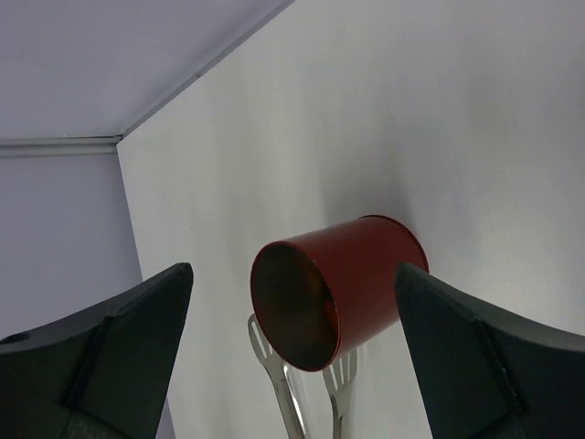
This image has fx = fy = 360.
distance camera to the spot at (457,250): 23.8 centimeters
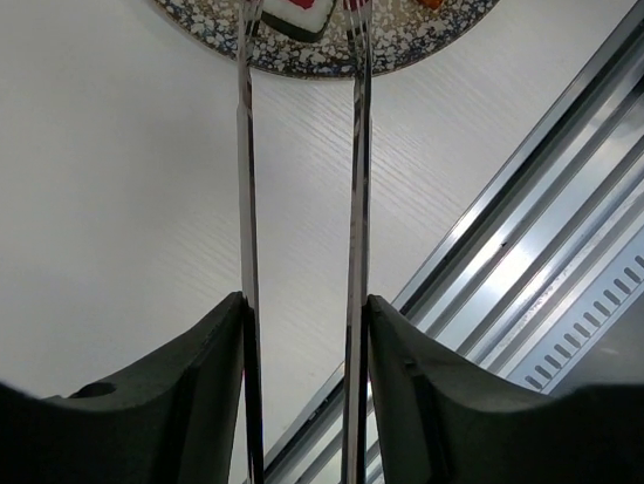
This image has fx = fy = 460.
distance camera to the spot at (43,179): 28.2 centimeters
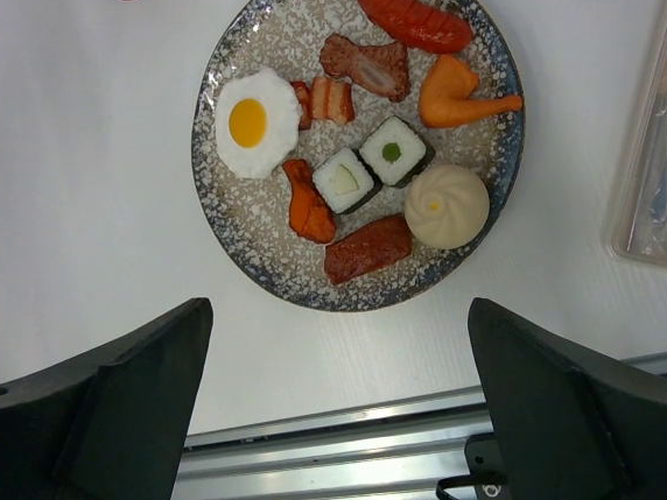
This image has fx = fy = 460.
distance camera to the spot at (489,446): 33.8 centimeters
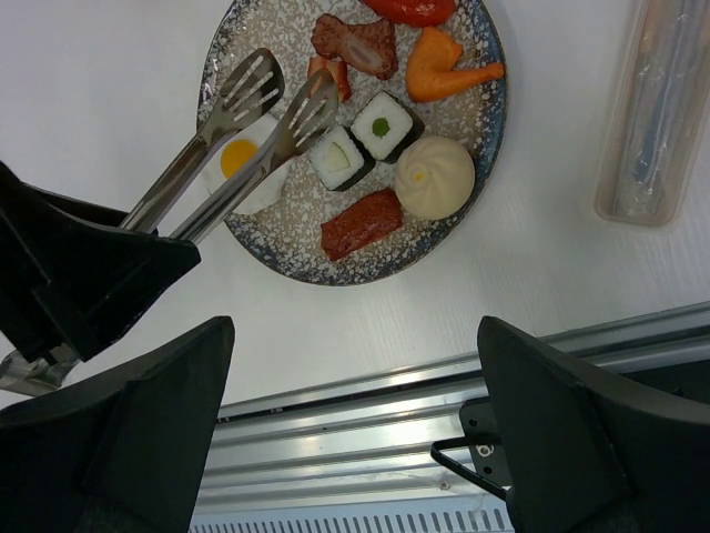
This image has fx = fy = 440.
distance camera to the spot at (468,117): 31.8 centimeters
